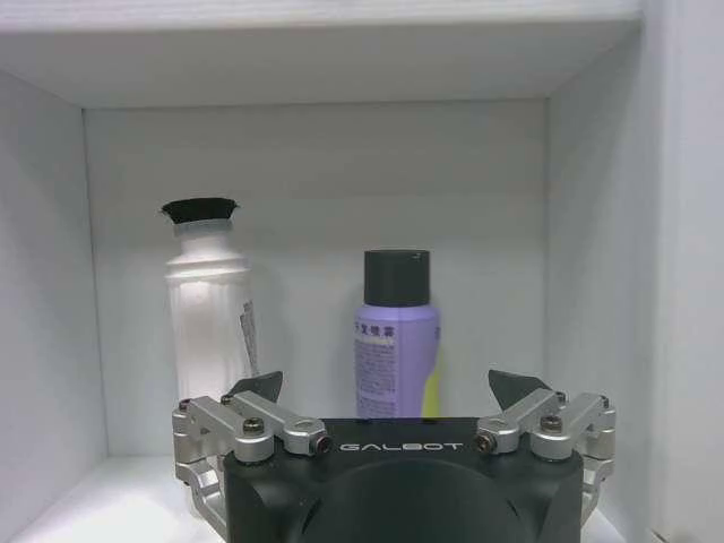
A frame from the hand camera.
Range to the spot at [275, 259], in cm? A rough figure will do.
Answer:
27cm, roughly.
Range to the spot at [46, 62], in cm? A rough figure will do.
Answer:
The camera is 19cm from the spot at [46, 62].
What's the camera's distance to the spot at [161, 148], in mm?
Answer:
Looks like 260mm.
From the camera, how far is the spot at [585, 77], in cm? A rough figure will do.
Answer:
About 21cm from the camera.
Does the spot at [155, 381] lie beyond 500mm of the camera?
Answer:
no
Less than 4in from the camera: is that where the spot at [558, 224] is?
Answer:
no
